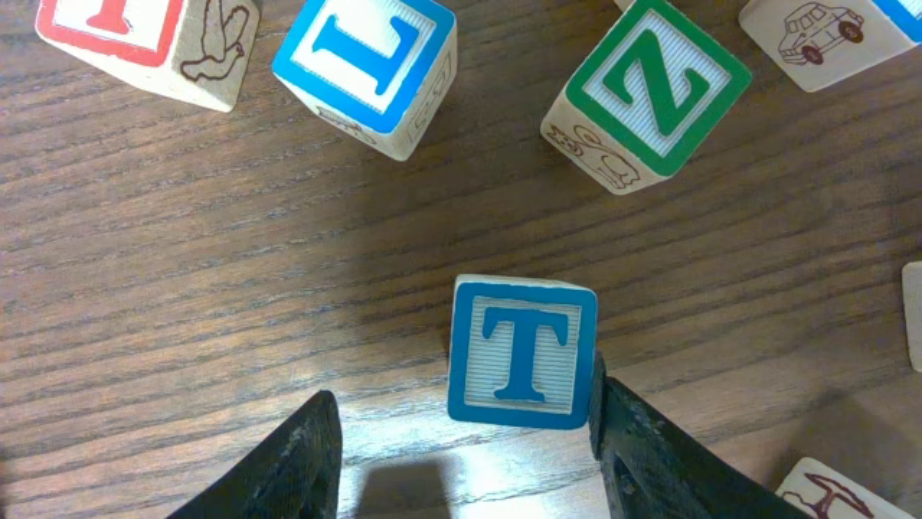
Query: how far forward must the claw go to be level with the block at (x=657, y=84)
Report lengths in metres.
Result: 0.032 m more.
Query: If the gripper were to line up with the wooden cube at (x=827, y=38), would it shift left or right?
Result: My answer: right.
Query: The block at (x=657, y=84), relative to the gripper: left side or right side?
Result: Right, no doubt.
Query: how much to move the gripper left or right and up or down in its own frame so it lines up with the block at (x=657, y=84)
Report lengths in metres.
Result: It's 0.042 m right and 0.064 m up.
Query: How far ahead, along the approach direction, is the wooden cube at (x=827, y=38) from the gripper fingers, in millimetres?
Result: 50 mm in the pointing direction.
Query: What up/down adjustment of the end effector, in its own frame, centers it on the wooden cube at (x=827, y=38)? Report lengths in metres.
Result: Move the gripper 0.073 m up.
